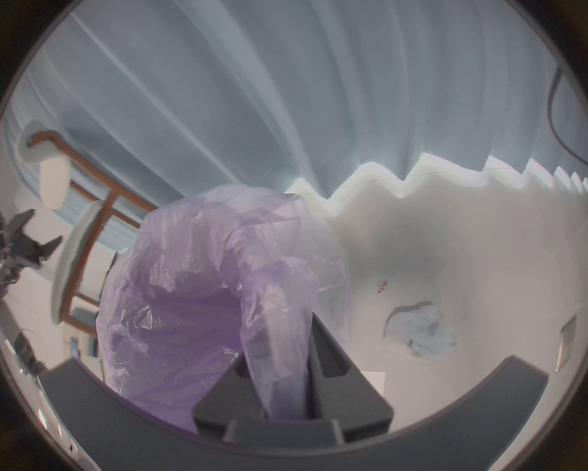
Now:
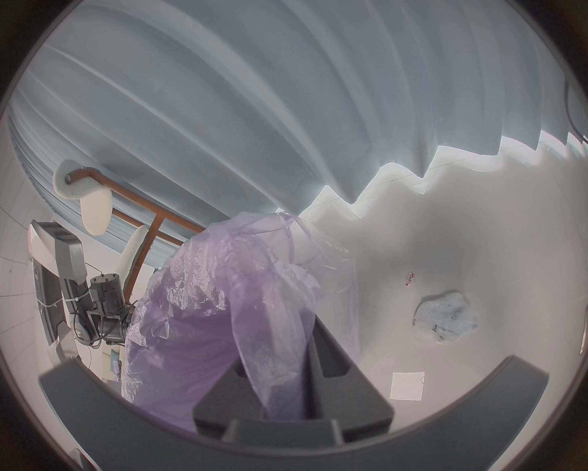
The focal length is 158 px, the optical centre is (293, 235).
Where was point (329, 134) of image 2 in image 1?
[312, 119]
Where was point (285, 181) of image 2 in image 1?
[256, 166]
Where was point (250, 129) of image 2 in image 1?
[225, 102]
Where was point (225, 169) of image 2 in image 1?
[191, 145]
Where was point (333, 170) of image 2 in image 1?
[311, 159]
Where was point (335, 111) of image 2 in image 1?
[323, 95]
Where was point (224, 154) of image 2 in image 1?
[191, 127]
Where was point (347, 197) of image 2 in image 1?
[323, 192]
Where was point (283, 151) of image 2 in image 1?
[258, 132]
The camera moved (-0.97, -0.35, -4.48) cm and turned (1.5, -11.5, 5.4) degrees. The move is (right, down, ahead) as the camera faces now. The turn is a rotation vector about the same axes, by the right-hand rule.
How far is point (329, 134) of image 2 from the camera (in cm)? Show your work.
In image 1: (312, 119)
Lens distortion: too large to triangulate
Depth by eye: about 29.7 cm
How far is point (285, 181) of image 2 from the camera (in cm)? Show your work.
In image 1: (256, 166)
Lens distortion: small
Corrected for the turn = (256, 166) rotated by (-1.5, 11.5, -5.4) degrees = (283, 175)
Disparity in y = 175 - 181 = -6 px, too small to triangulate
Depth by eye: about 45.4 cm
